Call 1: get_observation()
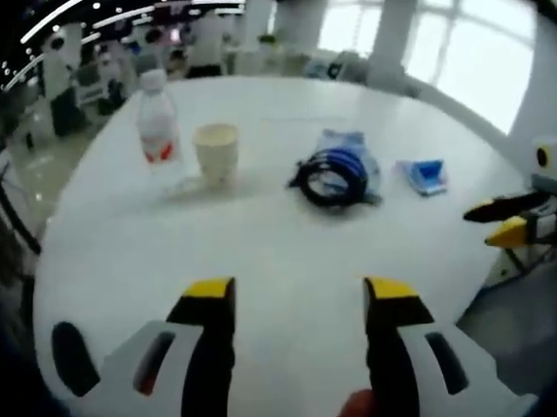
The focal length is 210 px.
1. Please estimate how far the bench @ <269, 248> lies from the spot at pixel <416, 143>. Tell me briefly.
I'd say 0.604m.
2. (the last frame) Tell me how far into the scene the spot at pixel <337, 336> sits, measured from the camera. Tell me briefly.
About 0.172m from the camera.
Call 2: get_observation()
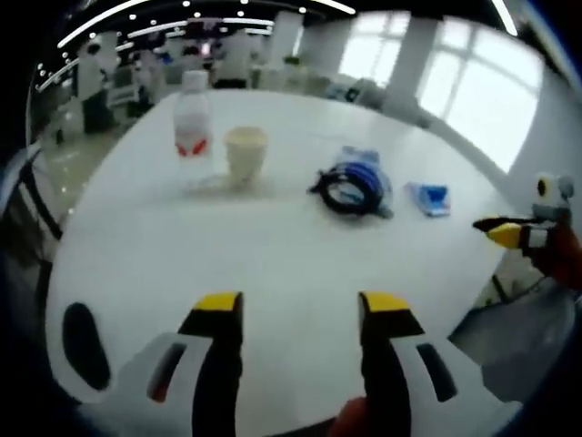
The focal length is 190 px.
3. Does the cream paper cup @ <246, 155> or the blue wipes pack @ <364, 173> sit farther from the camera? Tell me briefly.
The blue wipes pack is further away.
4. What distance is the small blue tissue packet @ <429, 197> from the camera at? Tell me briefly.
0.377m from the camera.
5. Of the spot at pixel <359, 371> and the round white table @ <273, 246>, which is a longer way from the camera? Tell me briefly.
The round white table @ <273, 246> is further away.
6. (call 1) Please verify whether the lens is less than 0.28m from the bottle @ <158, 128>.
yep
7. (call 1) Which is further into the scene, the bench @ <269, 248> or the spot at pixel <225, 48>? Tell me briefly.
The spot at pixel <225, 48> is more distant.
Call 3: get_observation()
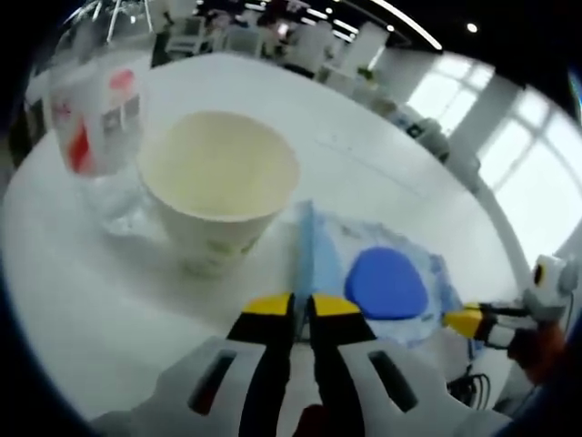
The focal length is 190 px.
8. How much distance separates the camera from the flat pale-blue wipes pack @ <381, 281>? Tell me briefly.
Approximately 0.149m.
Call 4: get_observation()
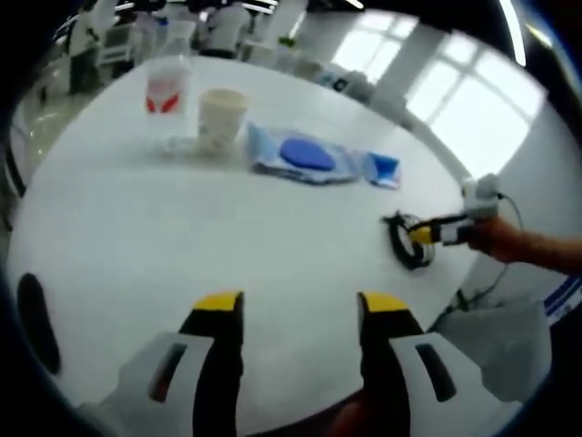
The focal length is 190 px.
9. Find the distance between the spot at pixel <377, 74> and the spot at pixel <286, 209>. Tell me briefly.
Somewhere around 3.581m.
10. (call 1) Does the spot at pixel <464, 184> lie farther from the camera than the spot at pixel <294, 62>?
nope
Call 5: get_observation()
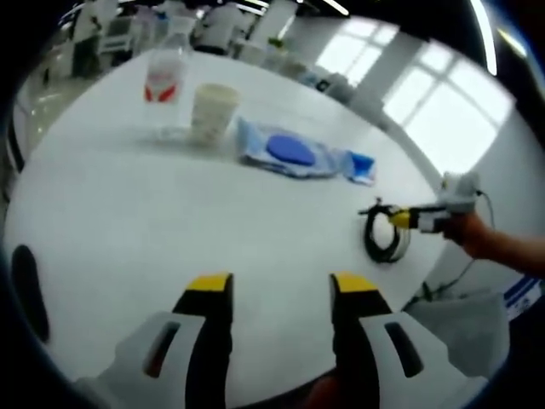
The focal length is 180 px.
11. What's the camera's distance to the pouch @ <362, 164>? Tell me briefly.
The pouch @ <362, 164> sits about 0.424m away.
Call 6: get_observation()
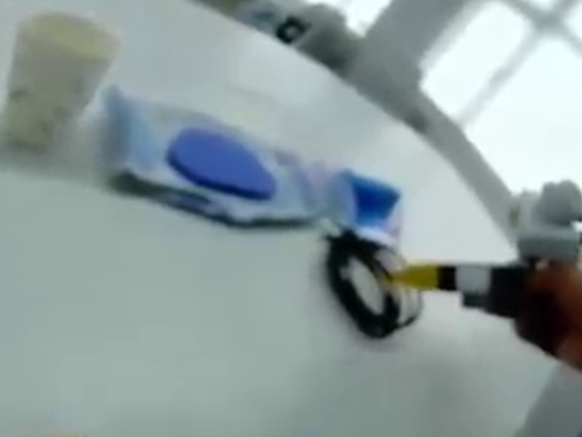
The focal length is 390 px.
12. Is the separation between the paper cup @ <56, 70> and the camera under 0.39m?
yep
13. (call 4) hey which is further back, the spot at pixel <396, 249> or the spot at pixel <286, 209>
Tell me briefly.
The spot at pixel <396, 249>, by depth.
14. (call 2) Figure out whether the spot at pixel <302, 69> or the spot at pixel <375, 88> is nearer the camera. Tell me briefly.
That's the spot at pixel <375, 88>.
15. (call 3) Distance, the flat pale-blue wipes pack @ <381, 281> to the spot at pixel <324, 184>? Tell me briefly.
It comes to 0.126m.
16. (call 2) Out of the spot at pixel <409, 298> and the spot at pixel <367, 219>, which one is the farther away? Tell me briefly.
The spot at pixel <367, 219> lies farther out.
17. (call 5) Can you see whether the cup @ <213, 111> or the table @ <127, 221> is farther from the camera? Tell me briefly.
Probably the cup.
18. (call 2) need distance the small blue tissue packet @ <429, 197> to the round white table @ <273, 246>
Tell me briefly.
Straight line: 0.375m.
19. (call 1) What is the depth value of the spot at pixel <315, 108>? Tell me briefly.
About 0.607m from the camera.
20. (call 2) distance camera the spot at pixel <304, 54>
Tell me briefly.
4.169m, roughly.
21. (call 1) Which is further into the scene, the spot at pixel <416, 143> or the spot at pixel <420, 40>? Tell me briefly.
It's the spot at pixel <420, 40>.
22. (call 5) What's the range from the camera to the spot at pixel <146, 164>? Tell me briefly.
Its depth is about 0.177m.
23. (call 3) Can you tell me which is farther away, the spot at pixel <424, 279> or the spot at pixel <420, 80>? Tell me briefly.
The spot at pixel <420, 80> is the more distant one.
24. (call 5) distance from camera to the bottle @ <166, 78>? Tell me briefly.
It's 0.143m away.
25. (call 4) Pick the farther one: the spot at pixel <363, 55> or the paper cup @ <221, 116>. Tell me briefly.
The spot at pixel <363, 55> is deeper.
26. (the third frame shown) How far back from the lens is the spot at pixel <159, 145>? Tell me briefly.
Approximately 0.065m.
